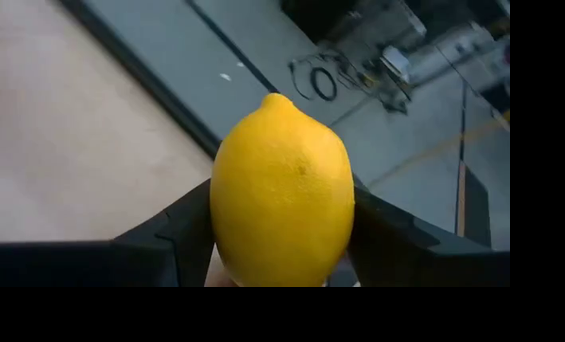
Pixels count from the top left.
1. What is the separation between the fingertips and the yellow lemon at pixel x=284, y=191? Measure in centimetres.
around 3.9 centimeters
